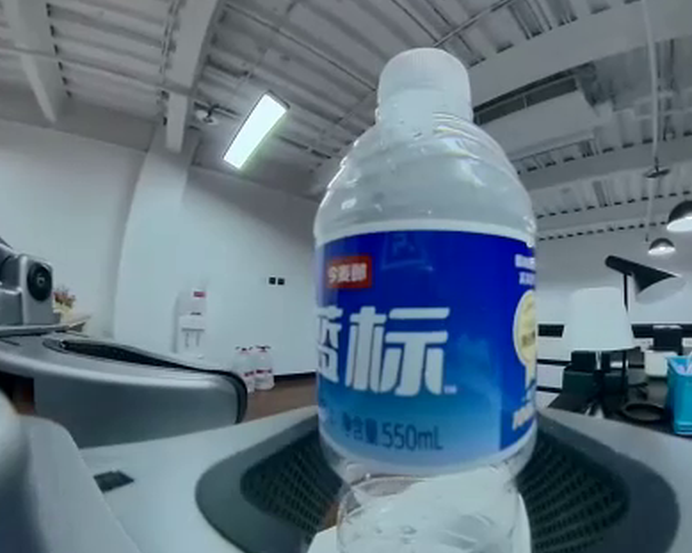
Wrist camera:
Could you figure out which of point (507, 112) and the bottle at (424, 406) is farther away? Point (507, 112).
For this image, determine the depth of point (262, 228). About 3.40 m.
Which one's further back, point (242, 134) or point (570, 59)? Point (242, 134).
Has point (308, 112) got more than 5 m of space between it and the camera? Nope.
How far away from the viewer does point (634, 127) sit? About 1.36 m.
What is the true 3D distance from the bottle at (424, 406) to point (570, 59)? About 2.14 m.
